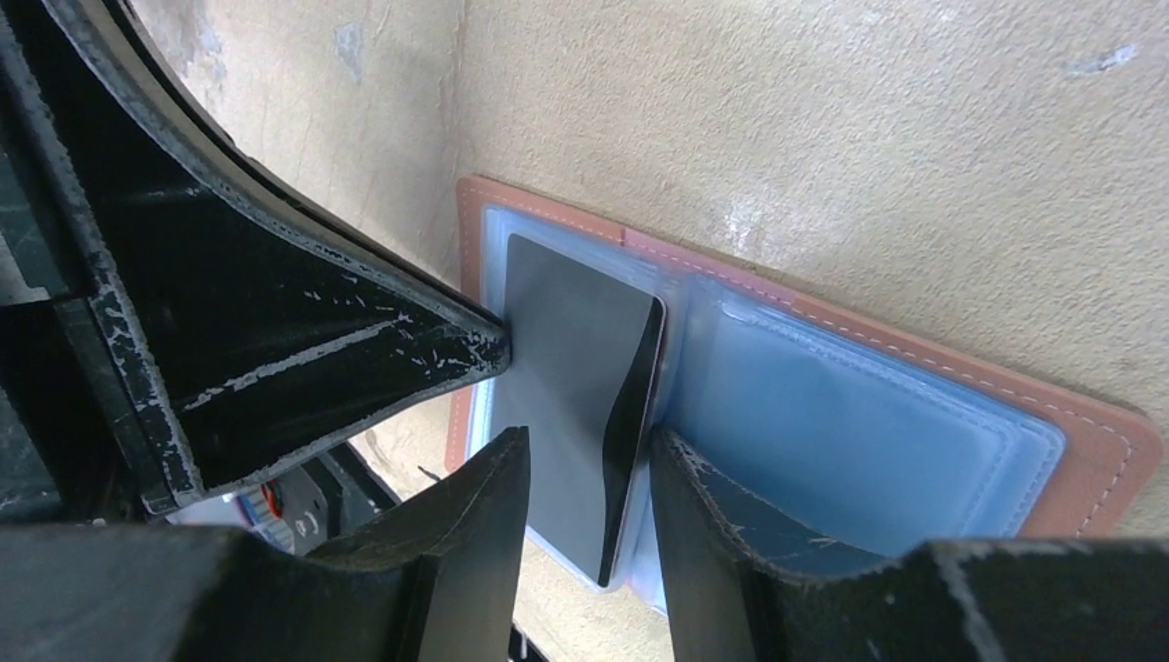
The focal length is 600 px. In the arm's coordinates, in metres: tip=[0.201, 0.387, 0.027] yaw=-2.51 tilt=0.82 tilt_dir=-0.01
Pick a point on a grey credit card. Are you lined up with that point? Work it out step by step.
Grey credit card: pixel (574, 386)
Where the gripper would land if lowered straight down: (614, 429)
Gap right in the picture ≈ -0.014 m
Gap up in the picture ≈ 0.009 m
Picture right, in the arm's axes = (cos(yaw), sin(yaw)) = (cos(-2.51), sin(-2.51)) = (-0.807, -0.590)
Picture up, in the arm's axes = (-sin(yaw), cos(yaw)) = (0.590, -0.807)
Move = gap right · picture right + gap up · picture up = -0.014 · (-0.807, -0.590) + 0.009 · (0.590, -0.807) = (0.017, 0.001) m
Target = tip + move = (0.201, 0.387) + (0.017, 0.001) = (0.218, 0.388) m
Length of the move = √(0.017² + 0.001²) = 0.017 m
Lined up (within 0.02 m)? 0.017 < 0.02, so yes
